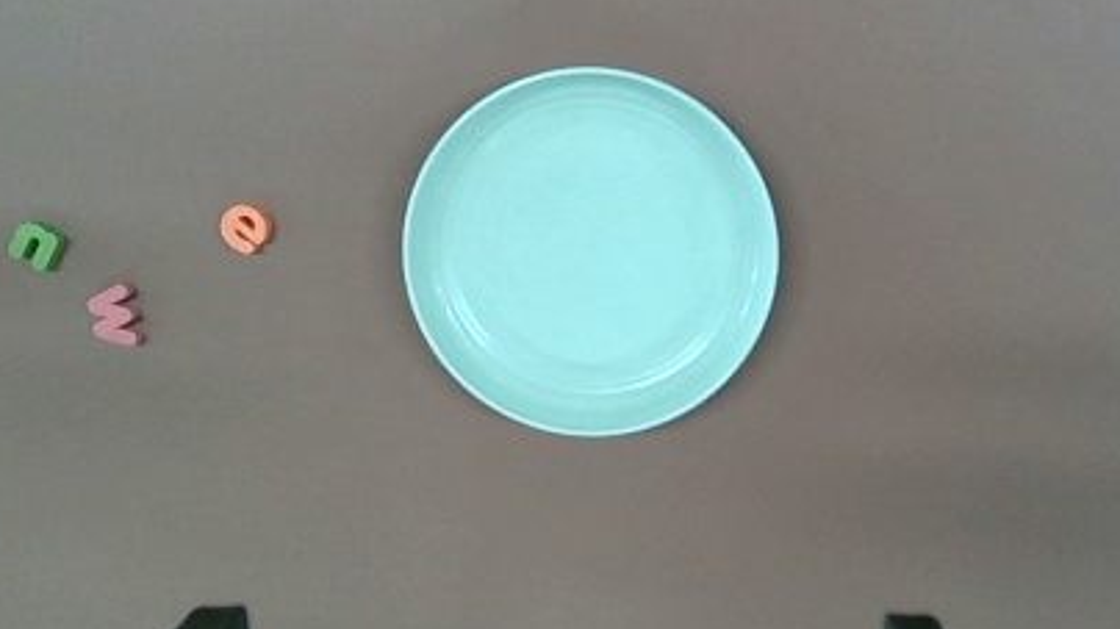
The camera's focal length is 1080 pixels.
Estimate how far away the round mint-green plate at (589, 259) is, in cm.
57.5
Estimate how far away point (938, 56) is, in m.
0.57
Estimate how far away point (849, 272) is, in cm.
58.9
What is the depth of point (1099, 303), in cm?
58.8
